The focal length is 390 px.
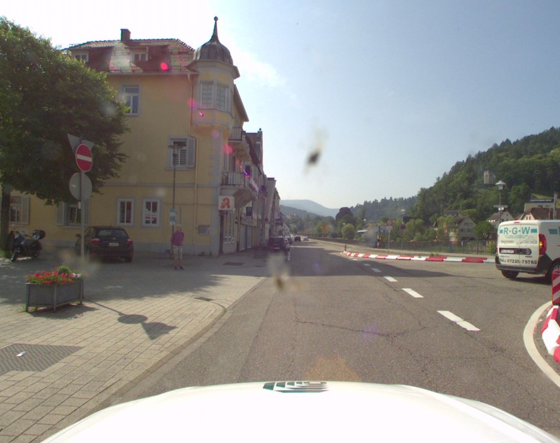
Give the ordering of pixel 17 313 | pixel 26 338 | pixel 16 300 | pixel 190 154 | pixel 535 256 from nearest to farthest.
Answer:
pixel 26 338 → pixel 17 313 → pixel 16 300 → pixel 535 256 → pixel 190 154

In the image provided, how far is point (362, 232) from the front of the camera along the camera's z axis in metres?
61.3

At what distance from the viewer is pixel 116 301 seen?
8414 mm

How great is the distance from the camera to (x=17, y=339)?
17.3 feet

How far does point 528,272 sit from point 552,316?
242 inches

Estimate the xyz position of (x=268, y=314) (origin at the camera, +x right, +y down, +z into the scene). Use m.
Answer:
(-0.21, 1.73, 7.29)

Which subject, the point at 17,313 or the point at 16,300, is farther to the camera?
the point at 16,300

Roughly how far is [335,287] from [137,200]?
1630 centimetres

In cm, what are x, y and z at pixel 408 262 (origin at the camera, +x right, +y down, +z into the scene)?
(659, 207, 1957)

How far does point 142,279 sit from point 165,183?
1184 centimetres

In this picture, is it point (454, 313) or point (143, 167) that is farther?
point (143, 167)

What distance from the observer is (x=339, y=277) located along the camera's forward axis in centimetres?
1301

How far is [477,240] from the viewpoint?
2486 cm

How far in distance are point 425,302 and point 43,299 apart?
7483mm

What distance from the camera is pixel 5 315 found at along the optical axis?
266 inches

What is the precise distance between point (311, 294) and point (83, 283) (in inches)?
198

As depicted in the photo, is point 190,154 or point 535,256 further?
point 190,154

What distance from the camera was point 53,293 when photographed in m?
7.12

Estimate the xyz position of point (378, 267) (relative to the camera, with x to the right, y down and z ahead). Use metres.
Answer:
(4.26, 1.95, 16.61)

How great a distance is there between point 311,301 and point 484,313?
3.43 m

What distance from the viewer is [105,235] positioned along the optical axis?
1628 cm

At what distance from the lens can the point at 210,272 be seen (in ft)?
48.6

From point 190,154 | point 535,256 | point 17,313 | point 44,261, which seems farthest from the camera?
point 190,154
